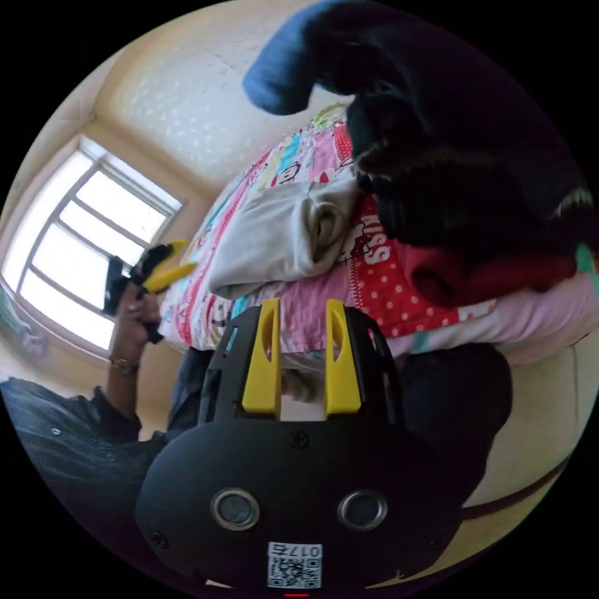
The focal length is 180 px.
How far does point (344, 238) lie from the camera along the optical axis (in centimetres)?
33.0

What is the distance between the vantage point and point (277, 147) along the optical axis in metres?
1.385

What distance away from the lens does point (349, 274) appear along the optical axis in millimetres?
289

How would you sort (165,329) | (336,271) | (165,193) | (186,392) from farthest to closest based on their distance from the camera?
1. (165,193)
2. (165,329)
3. (186,392)
4. (336,271)

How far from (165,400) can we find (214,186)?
3059 mm

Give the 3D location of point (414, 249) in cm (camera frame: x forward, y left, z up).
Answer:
(17.9, -14.1, 6.8)

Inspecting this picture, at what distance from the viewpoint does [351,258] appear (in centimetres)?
29.9

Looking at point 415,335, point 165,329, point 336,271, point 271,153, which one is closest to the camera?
point 415,335

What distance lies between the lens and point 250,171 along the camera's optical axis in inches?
59.11

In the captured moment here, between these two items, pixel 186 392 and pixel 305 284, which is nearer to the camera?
pixel 305 284

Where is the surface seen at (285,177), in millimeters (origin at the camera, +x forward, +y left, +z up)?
(779, 70, 671)

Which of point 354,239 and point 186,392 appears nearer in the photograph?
point 354,239

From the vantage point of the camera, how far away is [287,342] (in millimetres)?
352

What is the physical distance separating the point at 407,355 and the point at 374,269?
15.7 cm

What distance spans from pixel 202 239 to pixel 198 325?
40.73 inches

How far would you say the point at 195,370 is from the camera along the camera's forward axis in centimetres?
58.7

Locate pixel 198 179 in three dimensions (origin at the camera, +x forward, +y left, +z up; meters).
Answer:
(2.003, 1.523, 1.915)

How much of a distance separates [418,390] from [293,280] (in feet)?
0.970

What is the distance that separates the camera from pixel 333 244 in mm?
319

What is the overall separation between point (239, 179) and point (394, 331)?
2235 millimetres

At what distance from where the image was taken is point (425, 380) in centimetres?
20.4
